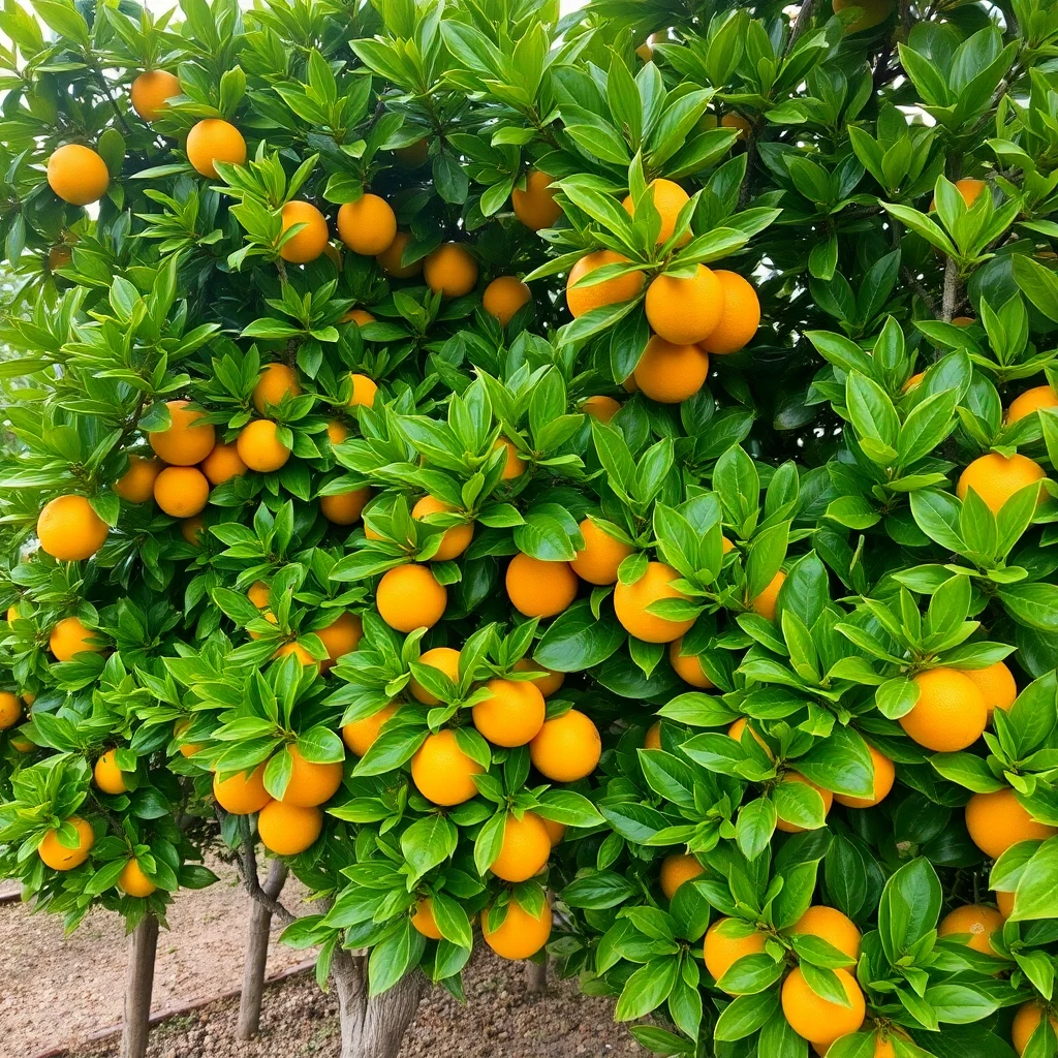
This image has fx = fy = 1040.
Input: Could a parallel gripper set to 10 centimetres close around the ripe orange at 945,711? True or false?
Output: True
